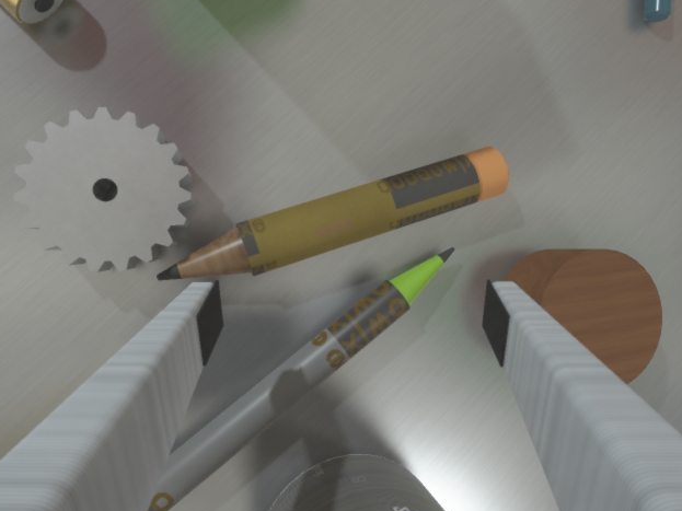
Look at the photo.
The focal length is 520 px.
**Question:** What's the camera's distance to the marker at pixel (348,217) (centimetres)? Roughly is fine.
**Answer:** Approximately 17 centimetres.

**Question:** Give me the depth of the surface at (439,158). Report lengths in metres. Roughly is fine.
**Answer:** Maybe 0.19 metres.

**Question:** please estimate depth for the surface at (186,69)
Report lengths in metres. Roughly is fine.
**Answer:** Approximately 0.17 metres.

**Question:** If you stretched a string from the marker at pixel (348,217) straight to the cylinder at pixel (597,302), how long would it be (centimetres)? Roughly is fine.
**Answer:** My estimate is 9 centimetres.

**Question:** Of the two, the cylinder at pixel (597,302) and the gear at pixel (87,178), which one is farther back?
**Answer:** The cylinder sits farther back.

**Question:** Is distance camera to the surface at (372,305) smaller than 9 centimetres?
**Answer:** no

